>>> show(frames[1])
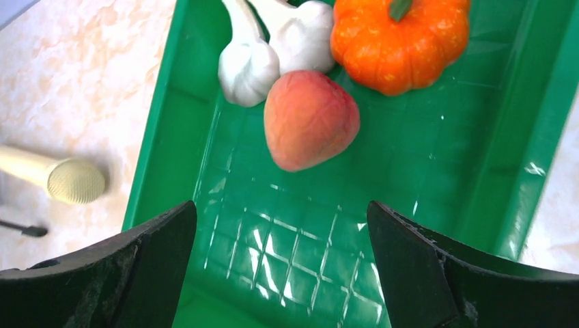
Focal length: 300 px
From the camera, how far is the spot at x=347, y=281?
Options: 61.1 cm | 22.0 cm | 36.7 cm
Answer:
22.0 cm
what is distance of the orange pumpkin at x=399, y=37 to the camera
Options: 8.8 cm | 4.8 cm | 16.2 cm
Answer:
16.2 cm
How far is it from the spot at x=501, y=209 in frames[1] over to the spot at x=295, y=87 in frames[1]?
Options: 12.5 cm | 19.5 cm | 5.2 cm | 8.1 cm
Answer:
12.5 cm
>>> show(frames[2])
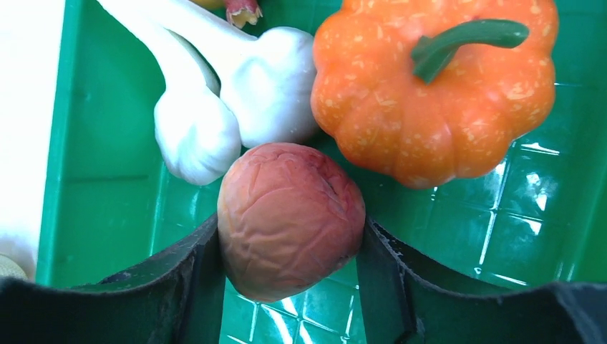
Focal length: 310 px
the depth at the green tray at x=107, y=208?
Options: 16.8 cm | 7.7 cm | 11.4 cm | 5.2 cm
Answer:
16.8 cm
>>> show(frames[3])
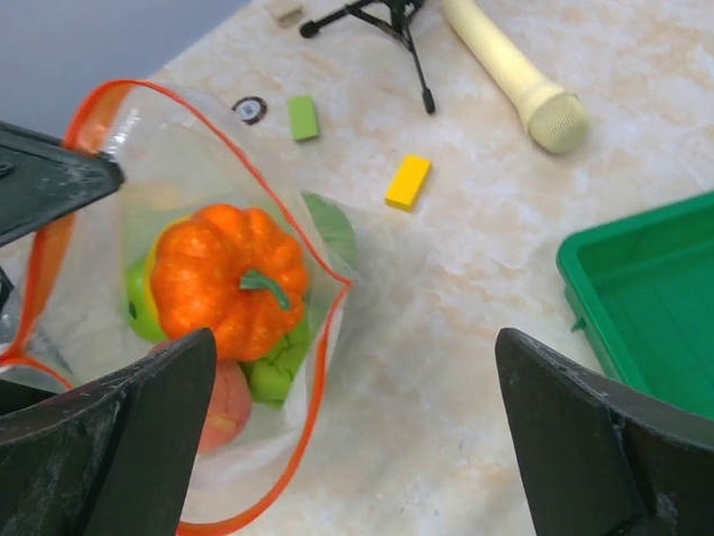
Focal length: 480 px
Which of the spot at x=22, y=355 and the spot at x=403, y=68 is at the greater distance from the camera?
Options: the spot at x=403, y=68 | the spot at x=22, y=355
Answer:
the spot at x=403, y=68
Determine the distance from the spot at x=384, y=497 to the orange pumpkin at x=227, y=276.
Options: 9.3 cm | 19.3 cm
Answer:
19.3 cm
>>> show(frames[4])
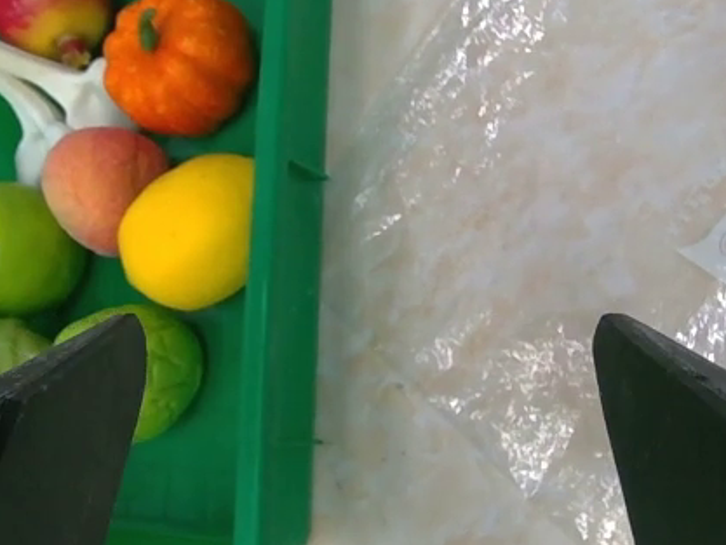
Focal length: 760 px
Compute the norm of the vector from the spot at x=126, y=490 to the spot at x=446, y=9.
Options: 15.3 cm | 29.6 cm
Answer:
29.6 cm
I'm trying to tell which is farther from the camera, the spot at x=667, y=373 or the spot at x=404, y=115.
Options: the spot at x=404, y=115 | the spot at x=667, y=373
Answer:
the spot at x=404, y=115
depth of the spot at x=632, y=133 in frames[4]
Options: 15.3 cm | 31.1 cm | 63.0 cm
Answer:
31.1 cm
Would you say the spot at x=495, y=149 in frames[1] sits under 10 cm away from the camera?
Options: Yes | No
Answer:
No
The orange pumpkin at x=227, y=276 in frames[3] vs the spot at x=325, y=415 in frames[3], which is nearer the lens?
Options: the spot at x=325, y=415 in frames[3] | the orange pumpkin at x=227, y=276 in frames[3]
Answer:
the orange pumpkin at x=227, y=276 in frames[3]
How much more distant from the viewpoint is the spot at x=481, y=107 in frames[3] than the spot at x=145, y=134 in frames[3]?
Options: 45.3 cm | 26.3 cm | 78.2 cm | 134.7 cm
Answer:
26.3 cm
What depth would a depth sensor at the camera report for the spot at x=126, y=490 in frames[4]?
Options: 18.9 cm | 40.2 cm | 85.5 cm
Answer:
40.2 cm
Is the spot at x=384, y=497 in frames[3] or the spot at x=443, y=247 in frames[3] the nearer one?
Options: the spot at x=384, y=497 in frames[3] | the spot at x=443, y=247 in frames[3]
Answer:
the spot at x=384, y=497 in frames[3]
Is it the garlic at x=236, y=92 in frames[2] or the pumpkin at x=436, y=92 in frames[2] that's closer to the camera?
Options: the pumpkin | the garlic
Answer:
the pumpkin
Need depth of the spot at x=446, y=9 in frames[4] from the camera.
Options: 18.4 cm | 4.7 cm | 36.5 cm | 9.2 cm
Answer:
36.5 cm
